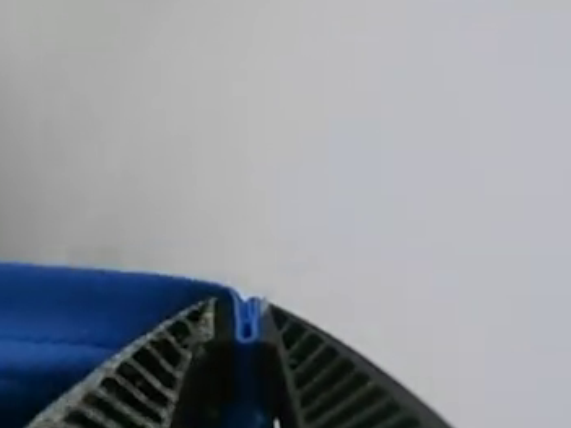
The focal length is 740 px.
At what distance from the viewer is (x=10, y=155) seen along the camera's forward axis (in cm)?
116.9

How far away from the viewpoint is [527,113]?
1.907 ft

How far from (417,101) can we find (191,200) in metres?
0.304

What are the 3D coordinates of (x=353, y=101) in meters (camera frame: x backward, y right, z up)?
(-0.703, 0.065, 0.108)

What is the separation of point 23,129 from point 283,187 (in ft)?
1.939

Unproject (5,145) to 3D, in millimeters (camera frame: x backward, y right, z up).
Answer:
(-1186, -447, 109)

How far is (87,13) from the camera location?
3.564 ft

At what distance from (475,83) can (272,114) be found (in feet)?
0.772

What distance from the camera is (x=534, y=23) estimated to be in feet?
1.962

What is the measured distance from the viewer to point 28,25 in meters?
1.193

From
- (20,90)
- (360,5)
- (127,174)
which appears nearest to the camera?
(360,5)

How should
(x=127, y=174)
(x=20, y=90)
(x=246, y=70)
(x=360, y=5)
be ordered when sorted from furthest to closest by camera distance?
(x=20, y=90), (x=127, y=174), (x=246, y=70), (x=360, y=5)

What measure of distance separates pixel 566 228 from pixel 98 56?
0.730 m

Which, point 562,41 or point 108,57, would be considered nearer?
point 562,41

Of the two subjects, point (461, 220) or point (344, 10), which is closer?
point (461, 220)

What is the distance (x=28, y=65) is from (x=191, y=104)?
1.407 feet

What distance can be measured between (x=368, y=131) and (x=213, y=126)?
22.5cm

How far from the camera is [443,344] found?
0.580m

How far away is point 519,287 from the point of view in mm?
549

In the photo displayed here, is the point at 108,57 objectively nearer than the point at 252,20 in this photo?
No

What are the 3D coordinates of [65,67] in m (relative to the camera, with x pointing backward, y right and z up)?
(-1.095, -0.326, 0.218)

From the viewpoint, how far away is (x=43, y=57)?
1.145 metres

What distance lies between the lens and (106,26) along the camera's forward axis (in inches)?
41.17
